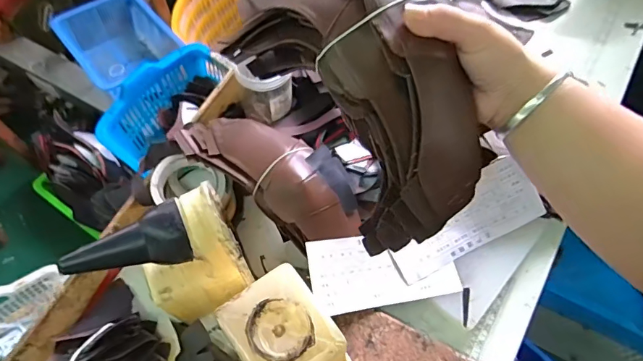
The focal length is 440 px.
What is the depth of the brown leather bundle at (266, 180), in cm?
59.3
